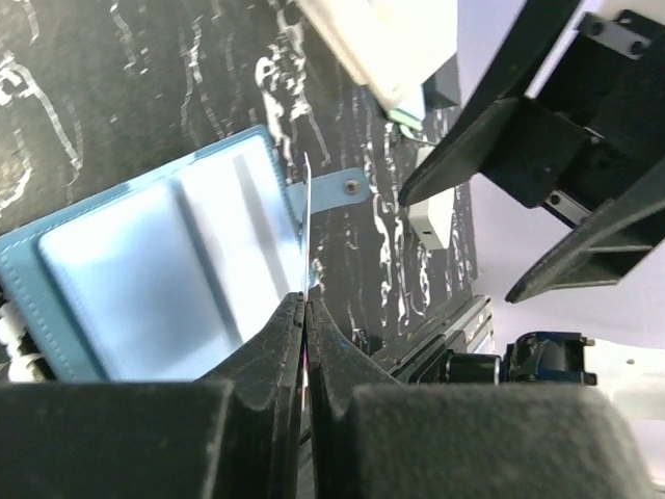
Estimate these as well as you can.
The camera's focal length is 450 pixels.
**How far would I have to move to get from point [431, 160] to point [272, 30] in a straight line (inches)? Format: JSON**
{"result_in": 5.5}

**How far would I have to move to get from point [646, 98] to point [397, 120] in a straight line (inches)? Format: JSON**
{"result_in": 10.4}

**How far would I have to move to get from point [136, 29] to point [190, 52] in a straight line (inches)? Format: JSON**
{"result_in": 1.2}

**How far back from the lens is point [16, 330] (inches)? Format: JSON**
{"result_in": 5.5}

**What distance separates point [397, 120] from the camera (inches)? Format: JSON**
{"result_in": 17.6}

**How much distance separates the camera from point [190, 52] (inches)? Format: JSON**
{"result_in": 8.5}

**what depth is point [136, 29] at
Report lengths in inches. Format: JSON**
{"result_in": 7.4}

**Tell me how far into the scene point [272, 30] sits, measured from the camera. Report lengths in inches. Format: JSON**
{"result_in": 11.0}

